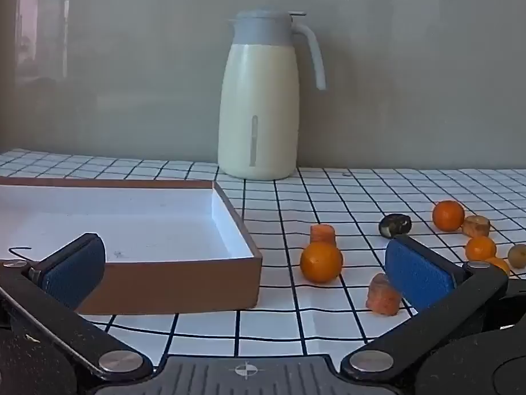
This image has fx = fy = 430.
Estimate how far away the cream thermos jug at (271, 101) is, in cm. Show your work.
Real span ~ 26.7 cm
Edges: (265, 179), (280, 11)
Apparent span = sqrt((280 - 265)**2 + (179 - 11)**2) = 169 px
Distance = focal length * real span / apparent span = 430 * 26.7 / 169 = 67.9 cm
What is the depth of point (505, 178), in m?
0.73
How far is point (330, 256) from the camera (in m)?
0.36
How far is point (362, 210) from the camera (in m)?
0.56
